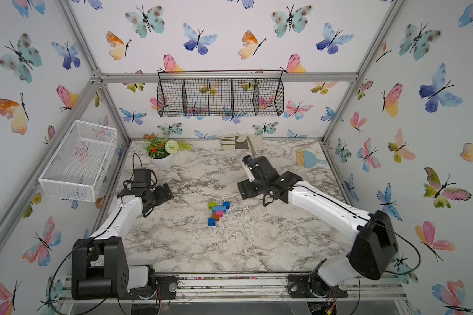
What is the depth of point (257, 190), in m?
0.71
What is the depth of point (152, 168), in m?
1.10
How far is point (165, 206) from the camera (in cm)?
96.4
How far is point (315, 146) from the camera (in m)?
1.21
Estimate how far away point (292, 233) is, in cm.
88.6
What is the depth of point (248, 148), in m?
1.19
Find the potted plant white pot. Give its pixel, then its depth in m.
(161, 150), 0.993 m
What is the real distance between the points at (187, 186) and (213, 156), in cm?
23.5
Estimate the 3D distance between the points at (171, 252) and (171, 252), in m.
0.003
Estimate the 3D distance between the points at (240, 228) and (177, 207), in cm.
30.0
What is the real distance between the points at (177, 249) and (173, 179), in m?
0.35
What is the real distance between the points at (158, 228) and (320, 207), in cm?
66.4
